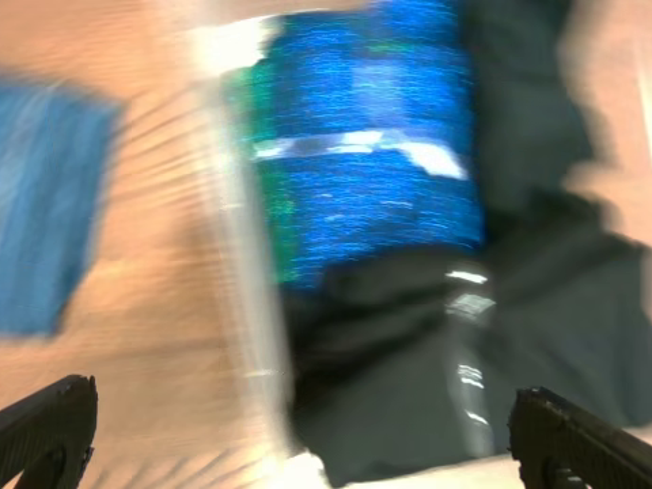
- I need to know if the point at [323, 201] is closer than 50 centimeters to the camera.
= Yes.
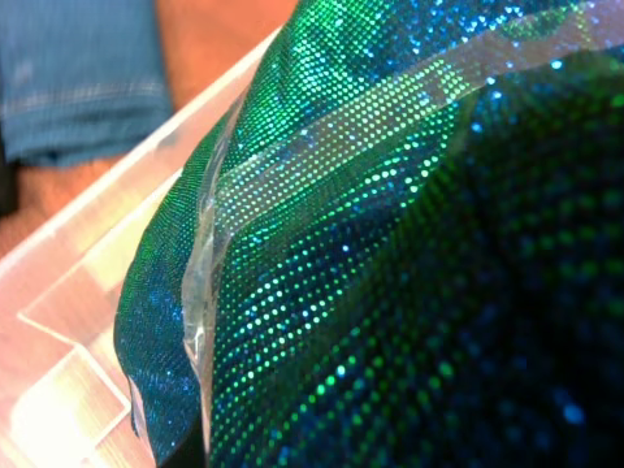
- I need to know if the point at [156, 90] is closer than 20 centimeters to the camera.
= No.
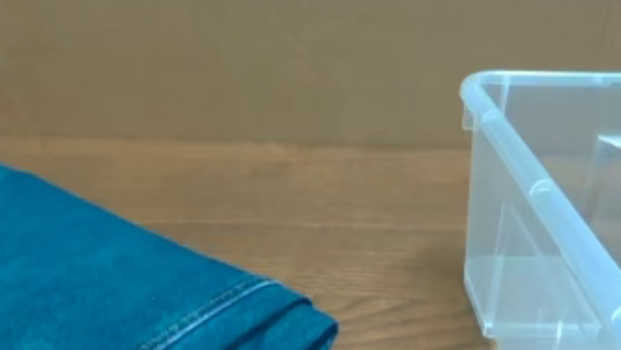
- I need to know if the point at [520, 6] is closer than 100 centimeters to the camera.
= Yes.
